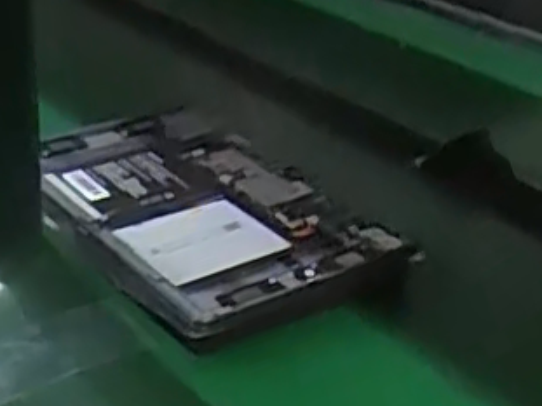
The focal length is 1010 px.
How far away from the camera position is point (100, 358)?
1.687 feet

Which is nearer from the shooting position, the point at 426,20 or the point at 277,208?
the point at 277,208

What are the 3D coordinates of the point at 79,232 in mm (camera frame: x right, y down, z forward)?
(-116, 18, 607)

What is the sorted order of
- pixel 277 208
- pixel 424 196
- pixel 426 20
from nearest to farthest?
pixel 277 208 → pixel 424 196 → pixel 426 20

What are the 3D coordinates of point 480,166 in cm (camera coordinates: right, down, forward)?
(15.2, -2.6, 74.2)

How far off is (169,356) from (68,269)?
91 millimetres

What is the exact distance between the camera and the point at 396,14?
1.055 m

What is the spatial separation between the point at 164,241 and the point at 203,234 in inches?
0.95

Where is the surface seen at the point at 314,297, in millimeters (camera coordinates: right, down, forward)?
(24, 53, 562)

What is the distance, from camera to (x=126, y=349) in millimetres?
520

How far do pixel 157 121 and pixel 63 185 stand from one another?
0.356ft

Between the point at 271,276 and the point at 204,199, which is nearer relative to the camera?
the point at 271,276

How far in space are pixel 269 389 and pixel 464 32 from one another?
61.3cm

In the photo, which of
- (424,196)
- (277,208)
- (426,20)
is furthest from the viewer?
(426,20)

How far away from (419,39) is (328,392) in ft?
1.939

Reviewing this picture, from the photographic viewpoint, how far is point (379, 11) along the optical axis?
3.457ft

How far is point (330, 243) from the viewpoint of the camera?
23.58 inches

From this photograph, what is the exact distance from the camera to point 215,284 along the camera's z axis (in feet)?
1.839

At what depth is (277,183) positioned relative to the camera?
2.187 feet

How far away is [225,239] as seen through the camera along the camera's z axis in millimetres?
598

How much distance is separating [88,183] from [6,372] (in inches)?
7.05

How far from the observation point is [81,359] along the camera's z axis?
514mm

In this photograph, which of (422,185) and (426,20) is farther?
(426,20)
